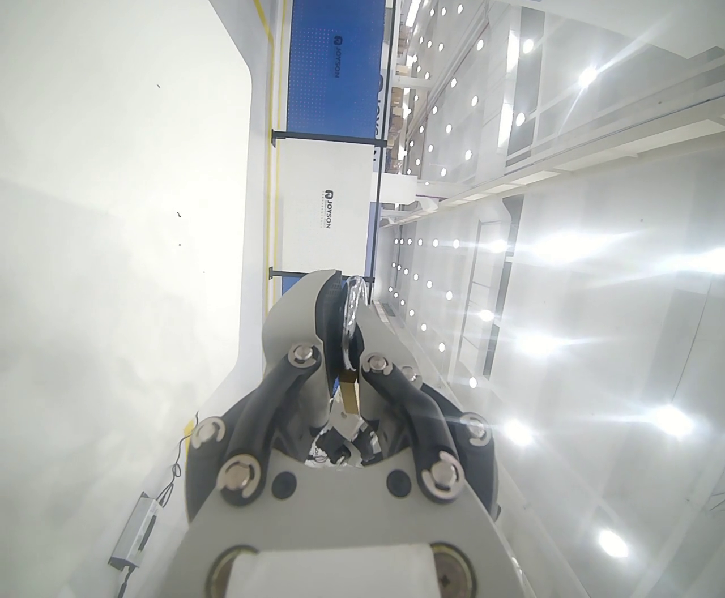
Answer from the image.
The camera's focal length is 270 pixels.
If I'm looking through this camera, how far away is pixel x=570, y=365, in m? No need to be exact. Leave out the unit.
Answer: 4.1
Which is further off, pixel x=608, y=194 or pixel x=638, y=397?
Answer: pixel x=608, y=194
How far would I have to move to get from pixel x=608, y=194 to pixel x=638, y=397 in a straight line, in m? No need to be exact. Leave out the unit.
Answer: 2.9
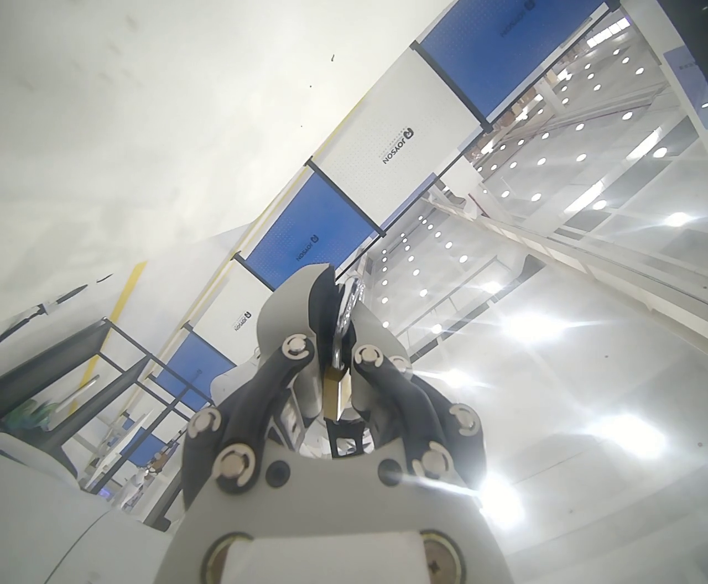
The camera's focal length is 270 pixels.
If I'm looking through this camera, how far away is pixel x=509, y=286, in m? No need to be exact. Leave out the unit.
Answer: 6.2
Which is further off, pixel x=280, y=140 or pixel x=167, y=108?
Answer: pixel x=280, y=140
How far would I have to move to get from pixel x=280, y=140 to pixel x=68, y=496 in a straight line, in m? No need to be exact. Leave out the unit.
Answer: 0.6
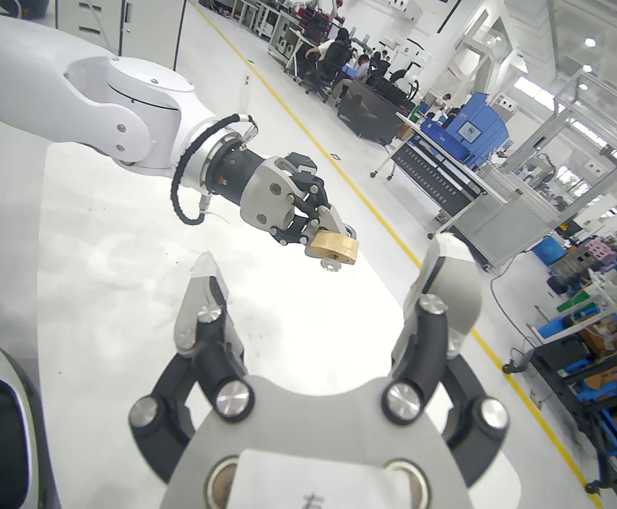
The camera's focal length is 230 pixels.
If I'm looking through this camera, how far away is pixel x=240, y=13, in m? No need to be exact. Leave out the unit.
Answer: 4.8
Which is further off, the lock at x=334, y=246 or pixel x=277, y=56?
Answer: pixel x=277, y=56
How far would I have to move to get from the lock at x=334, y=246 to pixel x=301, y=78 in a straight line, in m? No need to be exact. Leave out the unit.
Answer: 5.5
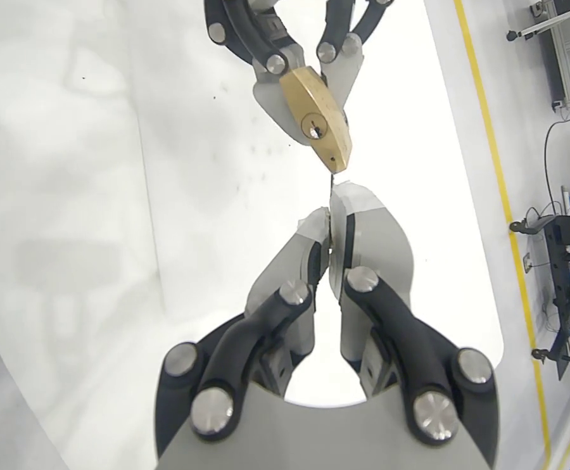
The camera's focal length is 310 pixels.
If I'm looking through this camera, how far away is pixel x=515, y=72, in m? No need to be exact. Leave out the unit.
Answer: 1.9
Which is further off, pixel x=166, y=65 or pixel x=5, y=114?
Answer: pixel x=166, y=65
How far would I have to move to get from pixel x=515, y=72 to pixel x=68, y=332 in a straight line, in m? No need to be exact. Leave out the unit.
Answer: 2.8
